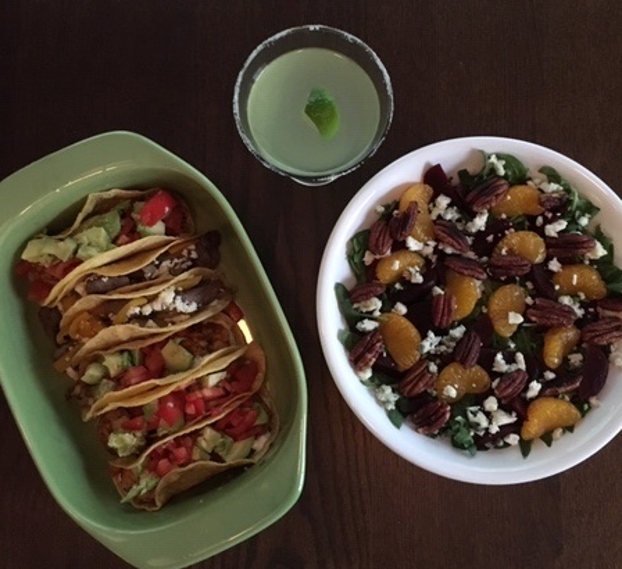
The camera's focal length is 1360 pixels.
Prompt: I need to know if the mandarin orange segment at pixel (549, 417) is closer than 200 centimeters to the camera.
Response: Yes.

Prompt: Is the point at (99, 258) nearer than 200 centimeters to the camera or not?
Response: Yes.

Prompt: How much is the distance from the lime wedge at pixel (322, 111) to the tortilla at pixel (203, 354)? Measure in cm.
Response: 18.8

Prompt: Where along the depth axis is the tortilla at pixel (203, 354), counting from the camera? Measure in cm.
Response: 94.9

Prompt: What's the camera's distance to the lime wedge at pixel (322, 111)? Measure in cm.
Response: 91.2

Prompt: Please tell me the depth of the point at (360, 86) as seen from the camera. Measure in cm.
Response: 94.8

